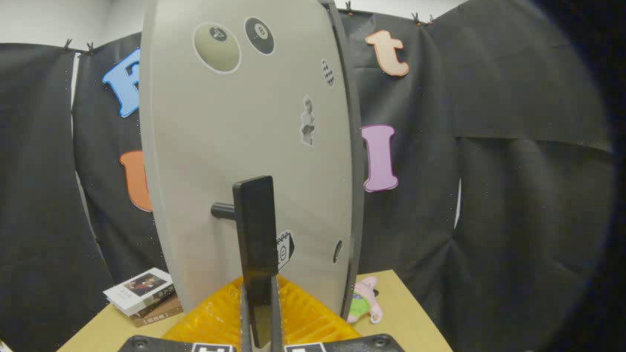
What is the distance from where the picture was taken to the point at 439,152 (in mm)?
968

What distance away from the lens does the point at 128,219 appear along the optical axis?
2.593 feet

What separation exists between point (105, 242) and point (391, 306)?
126.9cm

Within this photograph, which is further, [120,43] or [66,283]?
[120,43]

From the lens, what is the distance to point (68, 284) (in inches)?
20.03

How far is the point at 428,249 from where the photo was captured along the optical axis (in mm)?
1026

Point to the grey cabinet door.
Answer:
(249, 138)

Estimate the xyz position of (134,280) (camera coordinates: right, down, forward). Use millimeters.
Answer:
(-617, 443, 602)

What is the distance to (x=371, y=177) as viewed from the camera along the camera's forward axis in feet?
3.179

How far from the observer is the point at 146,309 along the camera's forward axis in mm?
518

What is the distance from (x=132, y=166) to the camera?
77.7 cm

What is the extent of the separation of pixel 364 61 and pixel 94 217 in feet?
4.841

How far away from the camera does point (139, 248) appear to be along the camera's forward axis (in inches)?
31.90

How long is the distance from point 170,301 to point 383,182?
97.2cm

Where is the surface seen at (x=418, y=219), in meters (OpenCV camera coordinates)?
(0.495, 0.217, 1.004)

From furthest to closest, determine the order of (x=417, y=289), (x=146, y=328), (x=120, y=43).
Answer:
(x=417, y=289), (x=120, y=43), (x=146, y=328)

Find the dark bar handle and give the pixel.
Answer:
[254,238]

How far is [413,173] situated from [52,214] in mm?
1569

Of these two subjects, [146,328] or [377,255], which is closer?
[146,328]
